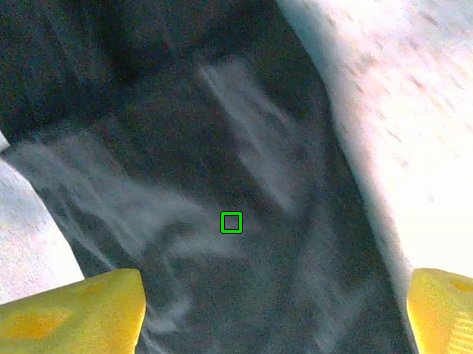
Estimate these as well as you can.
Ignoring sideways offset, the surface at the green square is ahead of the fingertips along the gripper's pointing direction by 2.8 inches.
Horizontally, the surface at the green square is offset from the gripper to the left.
